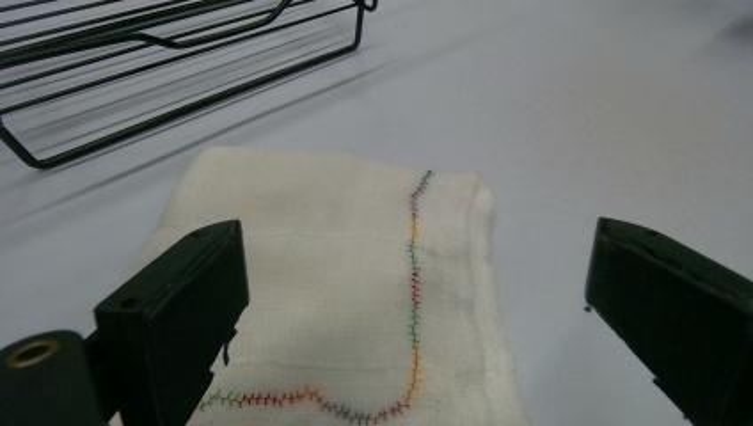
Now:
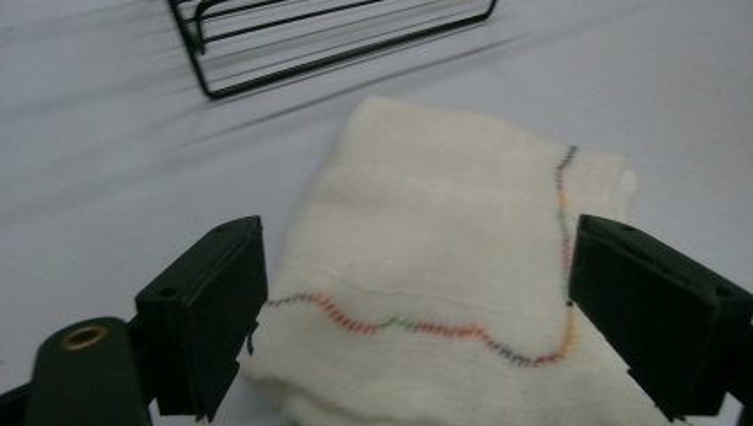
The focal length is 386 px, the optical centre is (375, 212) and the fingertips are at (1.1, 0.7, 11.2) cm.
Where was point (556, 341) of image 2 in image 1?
[401, 390]
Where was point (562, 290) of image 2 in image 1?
[410, 329]
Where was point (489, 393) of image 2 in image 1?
out of view
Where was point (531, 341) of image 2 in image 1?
[372, 395]
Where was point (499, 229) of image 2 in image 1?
[344, 273]
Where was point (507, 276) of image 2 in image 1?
[348, 324]
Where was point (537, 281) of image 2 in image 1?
[381, 325]
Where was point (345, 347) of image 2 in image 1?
out of view
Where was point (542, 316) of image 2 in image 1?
[385, 364]
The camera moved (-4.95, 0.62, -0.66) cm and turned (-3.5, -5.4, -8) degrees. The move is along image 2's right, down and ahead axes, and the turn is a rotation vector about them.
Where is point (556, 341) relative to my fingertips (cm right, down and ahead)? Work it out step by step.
Same point in image 1: (401, 390)
Lens distortion: small
Corrected for the turn = (401, 390) rotated by (3.5, 5.4, 8) degrees = (414, 368)
Shift in x = 414 − 556 = -142 px
Pixels from centre = 414 − 375 = 39 px
Depth = (focal length × move right − pixels from centre × move ahead) / shift = (386 × (-4.95) − 39 × (-0.66)) / (-142) = (-1910.7 − (-25.74)) / (-142) = -1884.96 / (-142) = 13.3 cm
Right of the camera = (x − centre x) × depth / focal length = (556 − 375) × 13.3 / 386 = 6.2 cm
Down from the camera = (y − centre y) × depth / focal length = (341 − 212) × 13.3 / 386 = 4.4 cm
Offset = (right, down, depth) − fingertips = (6.2, 4.4, 13.3) − (1.1, 0.7, 11.2) = (5.1, 3.7, 2.1) cm
Between the fingers? no
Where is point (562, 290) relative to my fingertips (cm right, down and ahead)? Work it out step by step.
Same point in image 1: (410, 329)
Lens distortion: small
Corrected for the turn = (410, 329) rotated by (3.5, 5.4, 8) degrees = (431, 311)
Shift in x = 431 − 562 = -131 px
Pixels from centre = 431 − 375 = 56 px
Depth = (focal length × move right − pixels from centre × move ahead) / shift = (386 × (-4.95) − 56 × (-0.66)) / (-131) = (-1910.7 − (-36.96)) / (-131) = -1873.74 / (-131) = 14.3 cm
Right of the camera = (x − centre x) × depth / focal length = (562 − 375) × 14.3 / 386 = 6.9 cm
Down from the camera = (y − centre y) × depth / focal length = (290 − 212) × 14.3 / 386 = 2.9 cm
Offset = (right, down, depth) − fingertips = (6.9, 2.9, 14.3) − (1.1, 0.7, 11.2) = (5.8, 2.2, 3.1) cm
Between the fingers? no
